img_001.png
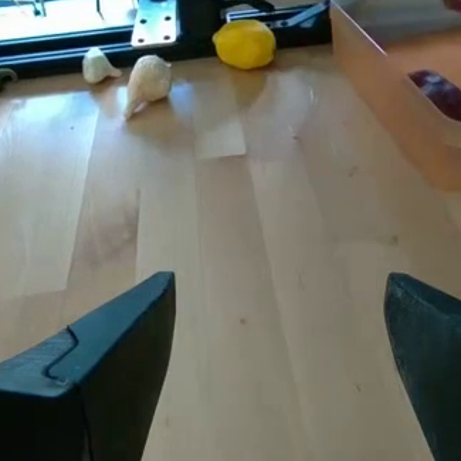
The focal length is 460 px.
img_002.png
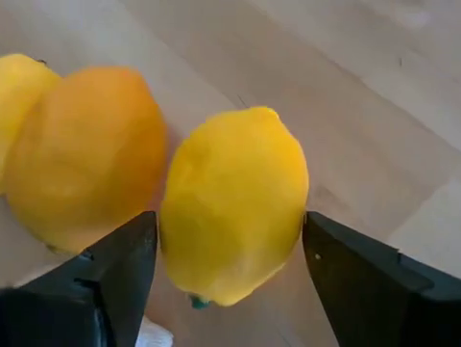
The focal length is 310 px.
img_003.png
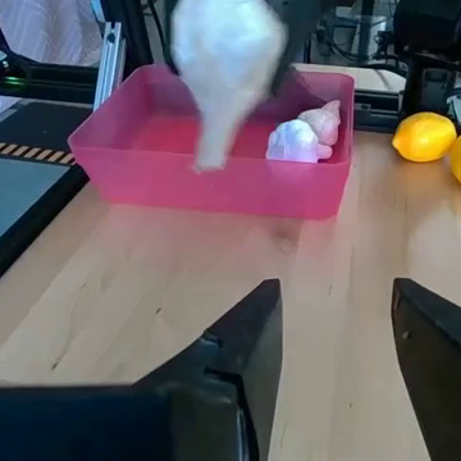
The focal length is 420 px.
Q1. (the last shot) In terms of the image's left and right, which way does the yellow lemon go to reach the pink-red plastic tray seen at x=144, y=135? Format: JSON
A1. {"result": "left"}

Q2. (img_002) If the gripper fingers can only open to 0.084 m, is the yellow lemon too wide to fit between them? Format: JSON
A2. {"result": false}

